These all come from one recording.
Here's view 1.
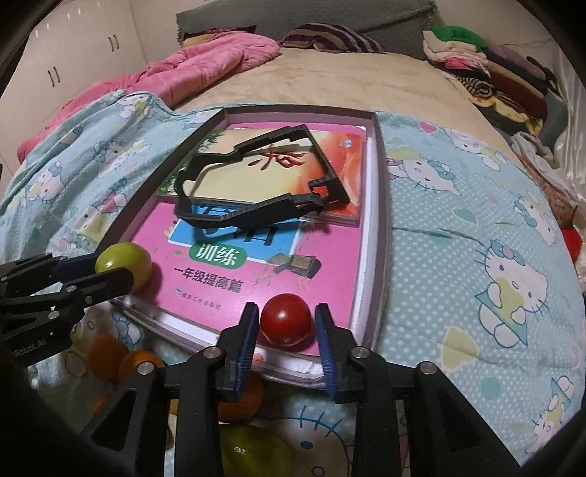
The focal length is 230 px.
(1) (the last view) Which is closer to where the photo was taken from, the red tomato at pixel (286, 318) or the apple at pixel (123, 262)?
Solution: the red tomato
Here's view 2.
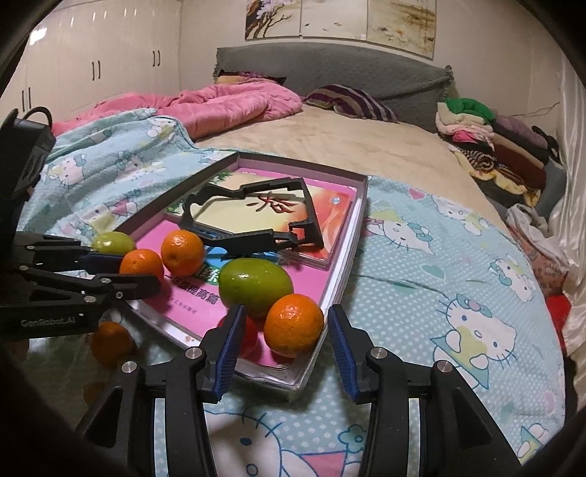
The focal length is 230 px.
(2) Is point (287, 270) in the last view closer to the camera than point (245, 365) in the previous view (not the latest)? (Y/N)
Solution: N
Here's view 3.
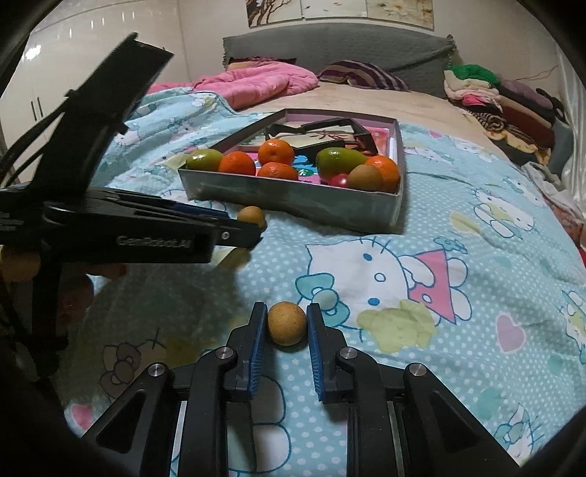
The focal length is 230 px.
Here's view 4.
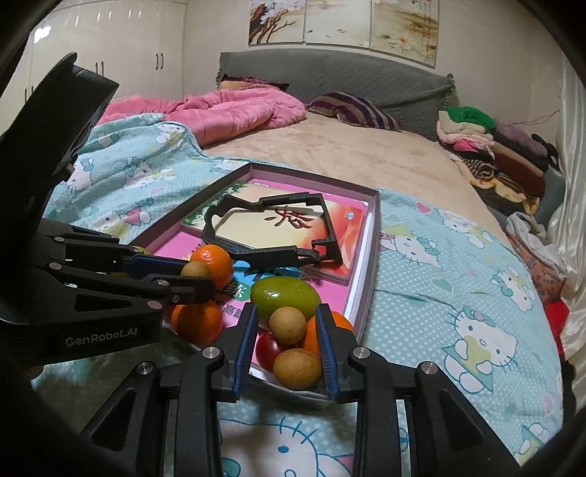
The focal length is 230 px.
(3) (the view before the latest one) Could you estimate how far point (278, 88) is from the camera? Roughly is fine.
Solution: approximately 75cm
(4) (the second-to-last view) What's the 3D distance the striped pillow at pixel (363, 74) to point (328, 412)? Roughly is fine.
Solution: approximately 157cm
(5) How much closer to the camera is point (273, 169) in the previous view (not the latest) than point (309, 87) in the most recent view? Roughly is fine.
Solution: 135cm
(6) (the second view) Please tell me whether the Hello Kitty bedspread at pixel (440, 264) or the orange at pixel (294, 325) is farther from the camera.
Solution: the Hello Kitty bedspread
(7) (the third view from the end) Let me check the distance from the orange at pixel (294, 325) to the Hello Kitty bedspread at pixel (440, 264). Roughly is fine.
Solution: approximately 19cm
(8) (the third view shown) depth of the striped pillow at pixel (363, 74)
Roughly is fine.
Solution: approximately 103cm
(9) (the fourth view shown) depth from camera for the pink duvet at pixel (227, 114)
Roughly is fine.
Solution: approximately 63cm
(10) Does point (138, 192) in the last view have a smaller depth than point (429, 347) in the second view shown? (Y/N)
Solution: N
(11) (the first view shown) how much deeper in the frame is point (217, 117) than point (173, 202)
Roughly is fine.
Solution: approximately 7cm
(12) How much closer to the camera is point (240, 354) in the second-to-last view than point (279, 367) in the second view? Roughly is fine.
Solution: 5cm
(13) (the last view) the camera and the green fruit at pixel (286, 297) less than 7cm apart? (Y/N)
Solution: N
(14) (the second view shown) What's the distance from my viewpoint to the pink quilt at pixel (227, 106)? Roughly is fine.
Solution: approximately 65cm
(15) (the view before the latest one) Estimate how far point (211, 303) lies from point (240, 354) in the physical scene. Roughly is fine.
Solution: approximately 6cm
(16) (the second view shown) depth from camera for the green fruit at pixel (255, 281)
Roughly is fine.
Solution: approximately 14cm
